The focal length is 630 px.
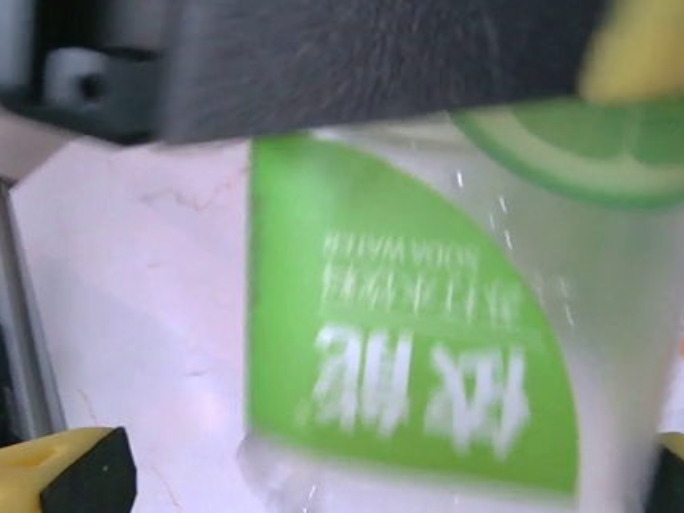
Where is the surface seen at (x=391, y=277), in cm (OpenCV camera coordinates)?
(0.5, 0.2, 6.4)

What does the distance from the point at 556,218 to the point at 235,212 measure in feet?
1.31

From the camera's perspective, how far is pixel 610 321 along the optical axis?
0.215 feet

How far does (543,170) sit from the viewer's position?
61 mm

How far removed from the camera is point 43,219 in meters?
0.55

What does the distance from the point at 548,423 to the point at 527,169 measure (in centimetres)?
2.8

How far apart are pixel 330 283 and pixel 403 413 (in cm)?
1.6

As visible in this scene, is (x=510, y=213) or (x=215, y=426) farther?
(x=215, y=426)

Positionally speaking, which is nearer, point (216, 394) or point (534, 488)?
point (534, 488)

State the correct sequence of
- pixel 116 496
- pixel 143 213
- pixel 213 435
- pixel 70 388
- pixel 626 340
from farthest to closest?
1. pixel 143 213
2. pixel 70 388
3. pixel 213 435
4. pixel 116 496
5. pixel 626 340

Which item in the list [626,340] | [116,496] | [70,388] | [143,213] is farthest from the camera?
[143,213]

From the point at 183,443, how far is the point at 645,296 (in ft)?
1.13

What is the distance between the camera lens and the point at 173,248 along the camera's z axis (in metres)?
0.46

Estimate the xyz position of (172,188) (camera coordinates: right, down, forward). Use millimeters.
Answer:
(-132, -54, 494)

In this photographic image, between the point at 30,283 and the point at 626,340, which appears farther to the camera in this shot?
the point at 30,283

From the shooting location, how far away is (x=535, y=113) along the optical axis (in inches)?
2.33

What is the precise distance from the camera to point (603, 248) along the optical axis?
6.3 cm

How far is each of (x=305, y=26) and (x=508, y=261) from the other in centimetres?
3.1

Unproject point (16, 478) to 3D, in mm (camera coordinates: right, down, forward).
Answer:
(-38, 26, 76)

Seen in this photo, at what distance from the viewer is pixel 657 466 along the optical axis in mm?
85

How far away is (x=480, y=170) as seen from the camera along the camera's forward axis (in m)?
0.06

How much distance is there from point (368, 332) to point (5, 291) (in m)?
0.53

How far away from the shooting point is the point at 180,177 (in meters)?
0.50
